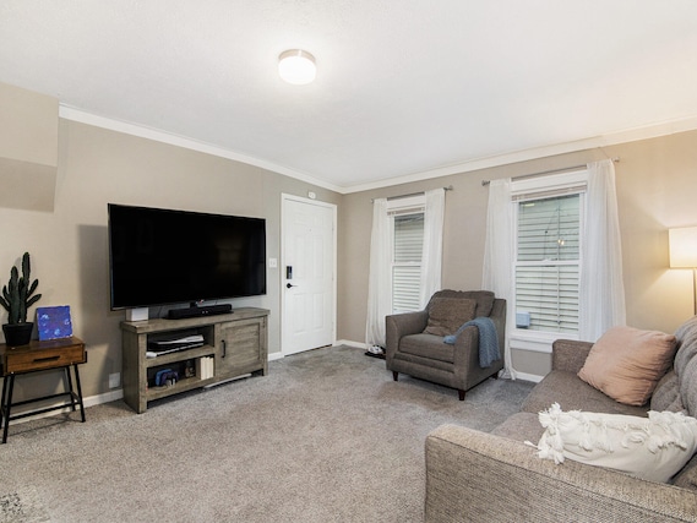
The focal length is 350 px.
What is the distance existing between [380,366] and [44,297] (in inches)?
128

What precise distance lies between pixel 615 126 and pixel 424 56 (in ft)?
7.05

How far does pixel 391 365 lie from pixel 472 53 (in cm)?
277

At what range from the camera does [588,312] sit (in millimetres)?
3261

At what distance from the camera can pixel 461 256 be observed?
4.15m

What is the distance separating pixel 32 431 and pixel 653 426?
3.52 m

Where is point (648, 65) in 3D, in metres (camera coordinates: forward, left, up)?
(2.20, -1.90, 1.24)

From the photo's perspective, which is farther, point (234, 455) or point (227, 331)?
point (227, 331)

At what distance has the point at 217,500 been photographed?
179 centimetres

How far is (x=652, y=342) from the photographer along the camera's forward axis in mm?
1824

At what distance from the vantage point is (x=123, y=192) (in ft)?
10.3

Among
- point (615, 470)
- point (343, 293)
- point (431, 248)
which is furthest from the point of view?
point (343, 293)

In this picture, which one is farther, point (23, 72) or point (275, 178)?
point (275, 178)

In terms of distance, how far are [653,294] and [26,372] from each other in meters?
4.93

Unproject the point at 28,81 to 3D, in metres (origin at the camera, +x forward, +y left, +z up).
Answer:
(2.46, 2.23, 1.26)

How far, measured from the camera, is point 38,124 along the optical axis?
2564mm

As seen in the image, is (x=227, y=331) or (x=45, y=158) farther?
(x=227, y=331)

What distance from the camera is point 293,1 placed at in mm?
1714

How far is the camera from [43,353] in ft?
7.87

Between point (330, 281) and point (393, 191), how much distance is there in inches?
62.8

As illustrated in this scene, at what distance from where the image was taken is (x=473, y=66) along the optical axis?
222 cm

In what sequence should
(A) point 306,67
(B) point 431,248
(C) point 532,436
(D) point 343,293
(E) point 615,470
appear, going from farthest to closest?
(D) point 343,293 > (B) point 431,248 > (A) point 306,67 > (C) point 532,436 > (E) point 615,470

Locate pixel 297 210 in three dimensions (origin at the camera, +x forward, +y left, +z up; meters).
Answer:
(4.69, 0.69, 0.69)
